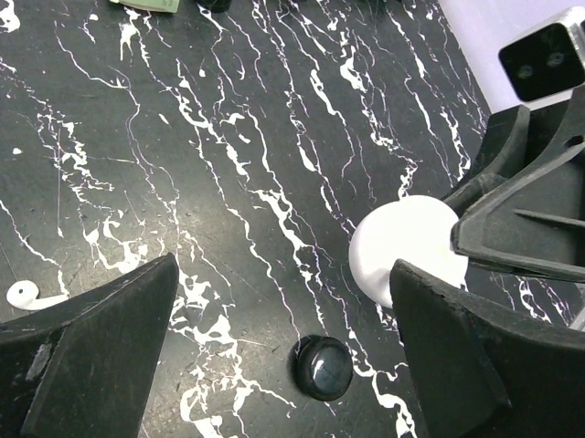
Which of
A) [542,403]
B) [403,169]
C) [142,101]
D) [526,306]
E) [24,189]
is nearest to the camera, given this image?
[542,403]

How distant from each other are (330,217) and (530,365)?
281 mm

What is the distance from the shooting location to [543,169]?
16.3cm

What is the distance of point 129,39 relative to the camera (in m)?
0.289

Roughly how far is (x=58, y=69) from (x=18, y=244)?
0.130 meters

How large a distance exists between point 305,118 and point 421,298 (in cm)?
27.6

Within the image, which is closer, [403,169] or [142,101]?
[142,101]

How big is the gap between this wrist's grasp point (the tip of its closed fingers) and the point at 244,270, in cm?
14.5

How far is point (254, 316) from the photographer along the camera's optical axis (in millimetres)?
285

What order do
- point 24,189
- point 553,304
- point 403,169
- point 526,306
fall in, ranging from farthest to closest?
point 553,304
point 526,306
point 403,169
point 24,189

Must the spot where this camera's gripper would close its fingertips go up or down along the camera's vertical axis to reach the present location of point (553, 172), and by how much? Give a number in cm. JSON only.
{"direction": "up", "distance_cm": 4.2}

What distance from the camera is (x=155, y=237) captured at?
264 mm

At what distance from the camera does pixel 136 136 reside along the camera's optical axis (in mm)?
274

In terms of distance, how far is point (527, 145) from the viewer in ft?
0.695

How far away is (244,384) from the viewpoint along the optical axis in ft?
0.883

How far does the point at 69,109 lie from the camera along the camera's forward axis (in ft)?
0.840

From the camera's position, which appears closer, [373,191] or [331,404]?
[331,404]

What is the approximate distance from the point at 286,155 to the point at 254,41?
4.70 inches

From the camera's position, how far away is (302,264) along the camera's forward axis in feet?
1.035

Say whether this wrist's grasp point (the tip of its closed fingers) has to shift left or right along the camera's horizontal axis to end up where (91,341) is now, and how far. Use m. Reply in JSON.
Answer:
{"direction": "left", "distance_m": 0.045}

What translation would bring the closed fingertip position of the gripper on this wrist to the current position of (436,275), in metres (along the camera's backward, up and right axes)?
(-0.003, -0.004, 0.066)

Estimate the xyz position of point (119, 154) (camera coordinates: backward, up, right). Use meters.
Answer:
(-0.265, 0.050, -0.124)

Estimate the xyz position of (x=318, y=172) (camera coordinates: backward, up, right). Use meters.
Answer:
(-0.347, 0.047, 0.031)

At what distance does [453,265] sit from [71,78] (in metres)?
0.283

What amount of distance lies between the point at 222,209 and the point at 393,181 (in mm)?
199

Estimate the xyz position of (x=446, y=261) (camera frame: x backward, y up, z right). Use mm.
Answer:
(-153, -17, 69)
